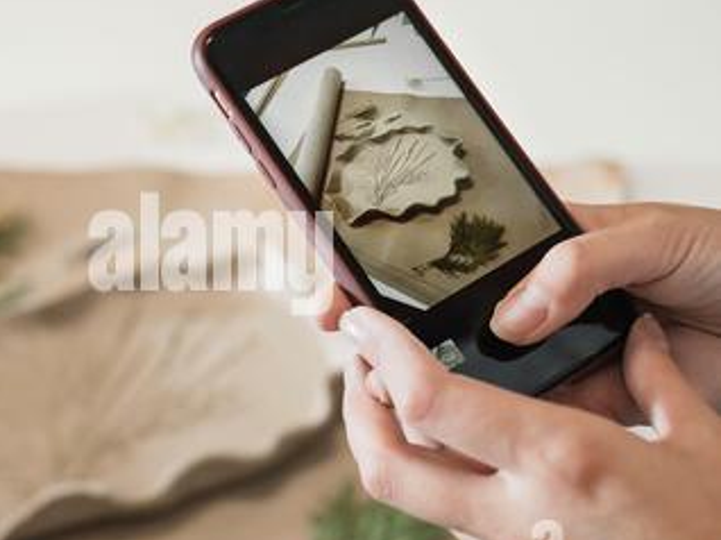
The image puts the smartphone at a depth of 51 cm.
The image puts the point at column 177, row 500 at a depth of 63 cm.
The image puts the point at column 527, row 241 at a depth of 52 cm.
